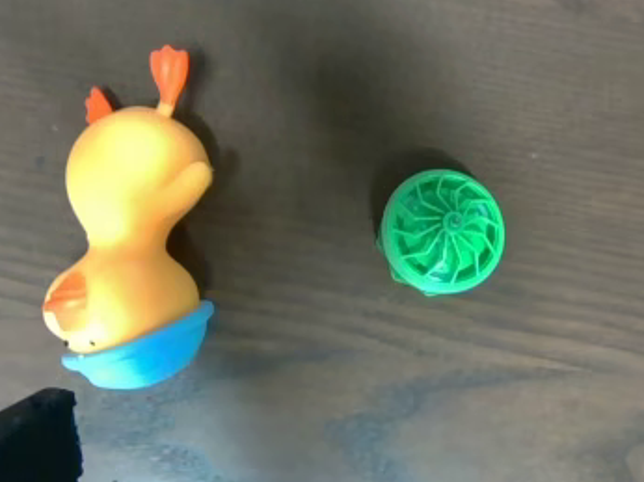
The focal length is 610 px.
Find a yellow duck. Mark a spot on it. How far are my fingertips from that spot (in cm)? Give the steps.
Where the fingertips would meet: pixel (352, 423), depth ≈ 9.5 cm
Yellow duck: pixel (127, 313), depth ≈ 20.2 cm
Forward = object depth - fingertip depth = 20.2 - 9.5 = 10.7 cm
Right of the fingertips ≈ -7.6 cm
Down from the fingertips ≈ 0.1 cm
Total distance = sqrt(forward^2 + right^2 + down^2) = sqrt(10.7^2 + (-7.6)^2 + 0.1^2) = 13.1 cm
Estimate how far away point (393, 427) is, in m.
0.252
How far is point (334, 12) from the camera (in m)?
0.291
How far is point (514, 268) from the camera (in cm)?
27.6
